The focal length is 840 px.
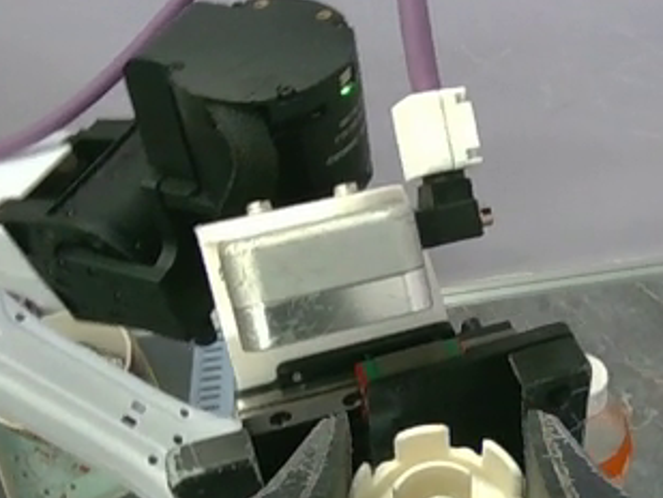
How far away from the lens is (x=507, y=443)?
23.5cm

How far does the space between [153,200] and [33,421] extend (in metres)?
0.25

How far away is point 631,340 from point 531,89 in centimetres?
23.2

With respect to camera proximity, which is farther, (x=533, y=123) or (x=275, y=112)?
(x=533, y=123)

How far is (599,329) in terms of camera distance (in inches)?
28.22

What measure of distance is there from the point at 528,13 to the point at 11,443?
0.53 m

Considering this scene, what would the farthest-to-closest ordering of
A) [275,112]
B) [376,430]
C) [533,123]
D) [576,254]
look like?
1. [576,254]
2. [533,123]
3. [275,112]
4. [376,430]

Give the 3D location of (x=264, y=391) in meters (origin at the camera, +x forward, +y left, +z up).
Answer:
(0.227, 0.017, -0.038)

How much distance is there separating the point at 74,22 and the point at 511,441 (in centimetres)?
52.6

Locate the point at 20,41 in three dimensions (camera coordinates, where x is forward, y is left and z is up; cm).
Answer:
(66.4, 22.4, 15.0)

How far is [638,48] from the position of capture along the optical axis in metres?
0.67

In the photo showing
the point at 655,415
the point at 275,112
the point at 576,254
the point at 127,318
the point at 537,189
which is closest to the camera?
the point at 275,112

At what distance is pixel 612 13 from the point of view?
0.65 meters

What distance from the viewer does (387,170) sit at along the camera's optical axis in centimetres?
74.3

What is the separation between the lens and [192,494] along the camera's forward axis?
20.9 cm

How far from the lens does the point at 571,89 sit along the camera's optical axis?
27.24 inches

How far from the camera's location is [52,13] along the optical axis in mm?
649

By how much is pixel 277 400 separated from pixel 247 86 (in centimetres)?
8.8

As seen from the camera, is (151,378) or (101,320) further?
(151,378)

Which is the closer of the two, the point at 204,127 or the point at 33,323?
the point at 204,127

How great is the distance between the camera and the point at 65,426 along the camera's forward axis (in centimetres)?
48.4

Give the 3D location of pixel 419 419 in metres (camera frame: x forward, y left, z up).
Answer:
(0.223, -0.024, -0.046)
